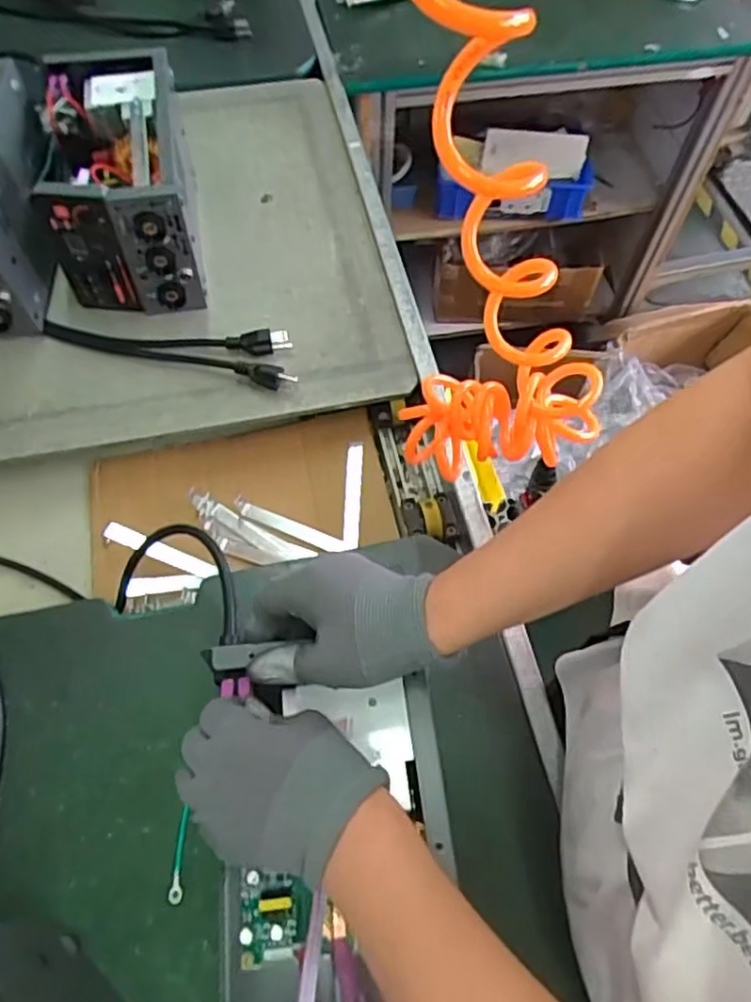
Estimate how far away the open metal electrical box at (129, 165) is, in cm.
76.7
